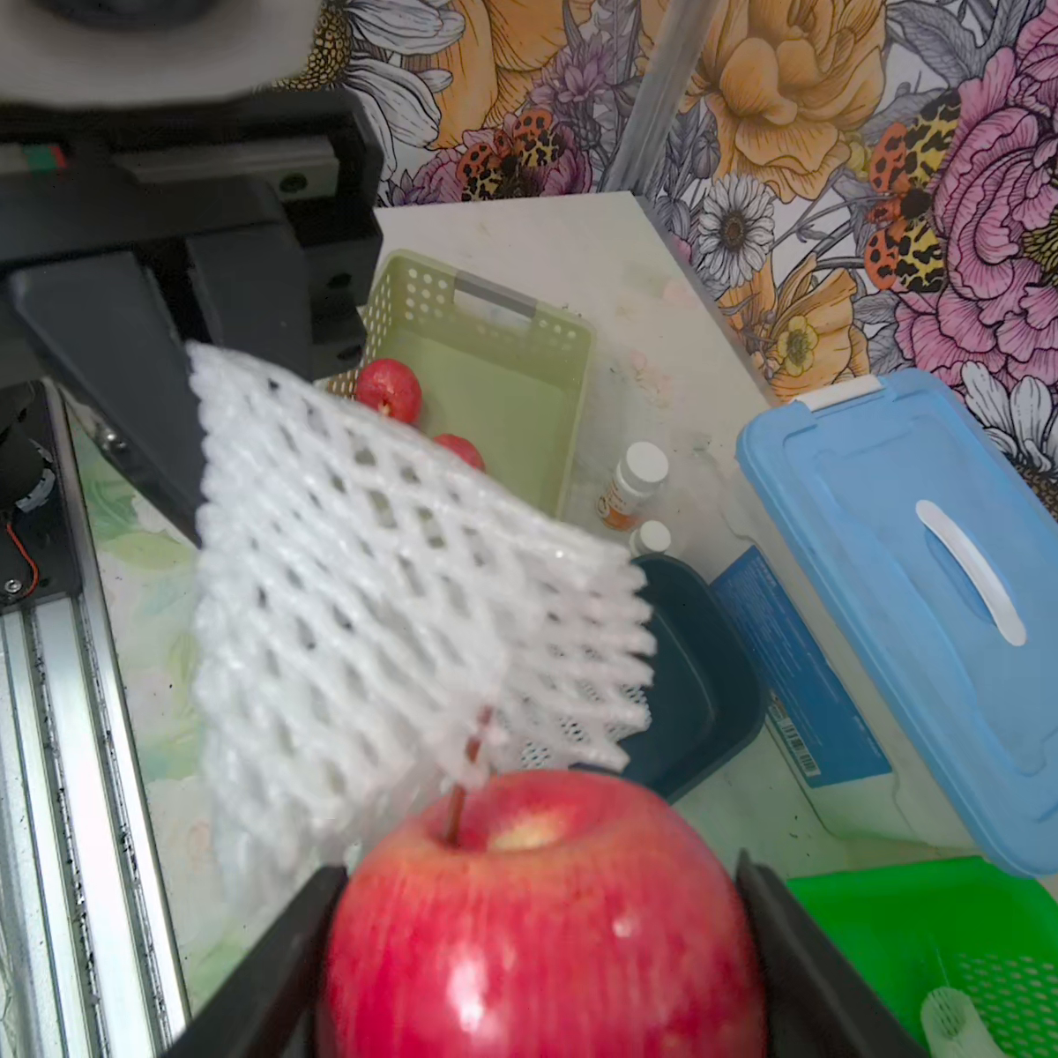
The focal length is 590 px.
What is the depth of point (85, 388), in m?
0.10
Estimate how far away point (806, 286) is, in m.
0.70
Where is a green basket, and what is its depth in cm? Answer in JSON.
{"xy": [940, 923], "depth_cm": 48.6}
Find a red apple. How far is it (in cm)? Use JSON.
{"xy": [557, 935], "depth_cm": 7.0}
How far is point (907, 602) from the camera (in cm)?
40.8
